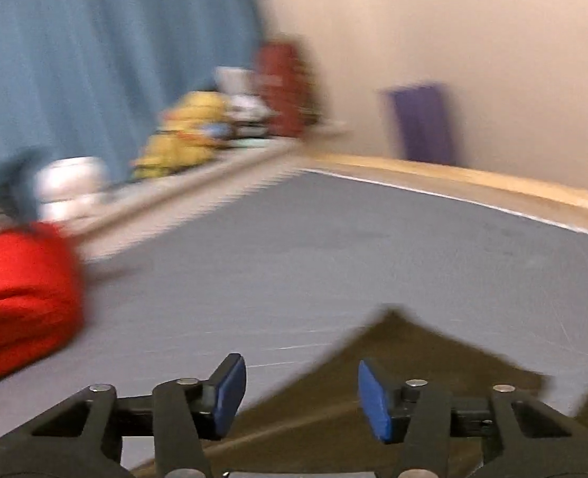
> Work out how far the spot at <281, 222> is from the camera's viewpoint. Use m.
0.958 m.
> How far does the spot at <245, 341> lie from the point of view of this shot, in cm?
54.5 cm.
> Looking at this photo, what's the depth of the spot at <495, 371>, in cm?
34.8 cm.
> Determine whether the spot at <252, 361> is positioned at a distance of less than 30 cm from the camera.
No.
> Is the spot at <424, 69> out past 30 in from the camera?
Yes.
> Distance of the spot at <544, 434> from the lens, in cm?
6.6 cm.
